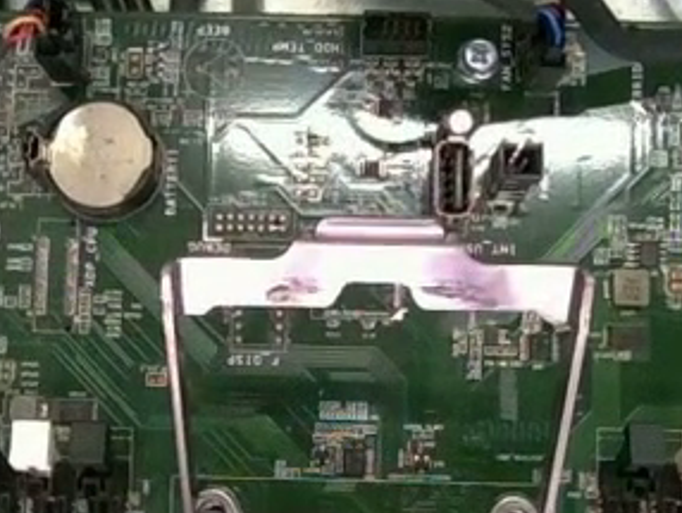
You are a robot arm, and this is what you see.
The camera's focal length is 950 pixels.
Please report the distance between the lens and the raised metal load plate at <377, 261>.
0.132 m

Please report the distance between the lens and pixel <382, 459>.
0.173 m

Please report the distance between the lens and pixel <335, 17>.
0.190 m

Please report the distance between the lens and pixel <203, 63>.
0.188 m

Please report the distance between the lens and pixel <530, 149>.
0.176 m

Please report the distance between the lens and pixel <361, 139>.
0.185 m

